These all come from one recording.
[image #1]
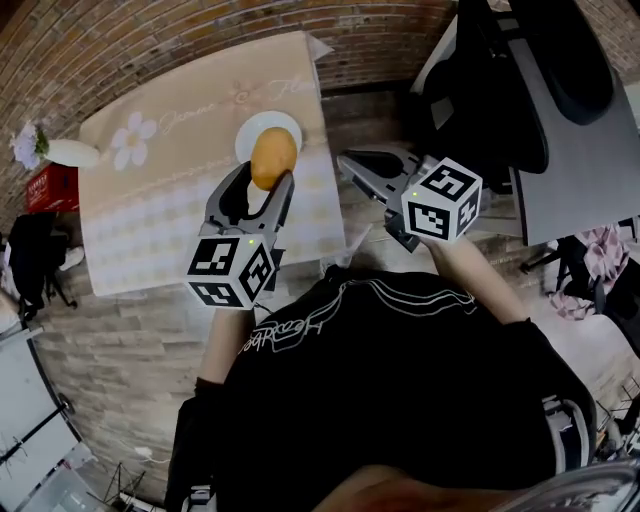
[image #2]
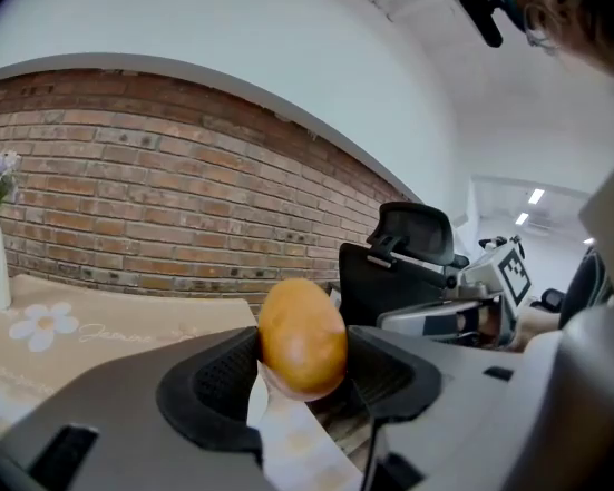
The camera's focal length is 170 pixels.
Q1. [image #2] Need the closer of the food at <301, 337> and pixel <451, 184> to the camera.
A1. the food at <301, 337>

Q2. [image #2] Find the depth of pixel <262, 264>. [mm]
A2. roughly 712 mm

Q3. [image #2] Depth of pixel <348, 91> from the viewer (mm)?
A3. roughly 585 mm

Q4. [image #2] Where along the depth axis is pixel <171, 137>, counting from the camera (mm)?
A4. roughly 413 mm

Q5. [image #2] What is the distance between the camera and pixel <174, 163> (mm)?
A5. roughly 443 mm

